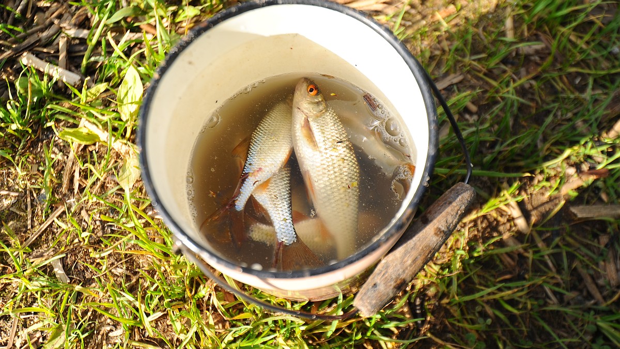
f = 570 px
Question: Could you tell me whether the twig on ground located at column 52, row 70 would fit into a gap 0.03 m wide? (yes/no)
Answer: Yes

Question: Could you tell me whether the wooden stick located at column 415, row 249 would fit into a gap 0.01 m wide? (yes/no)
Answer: No

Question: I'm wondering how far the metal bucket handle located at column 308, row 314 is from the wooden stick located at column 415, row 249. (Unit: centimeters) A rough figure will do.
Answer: It comes to 11 cm.

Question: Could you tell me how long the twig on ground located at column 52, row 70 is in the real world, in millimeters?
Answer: Around 76 mm long.

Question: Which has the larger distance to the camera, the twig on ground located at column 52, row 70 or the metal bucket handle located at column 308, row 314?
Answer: Farther: the twig on ground

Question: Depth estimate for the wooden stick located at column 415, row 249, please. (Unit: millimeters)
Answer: 464 mm from the camera.

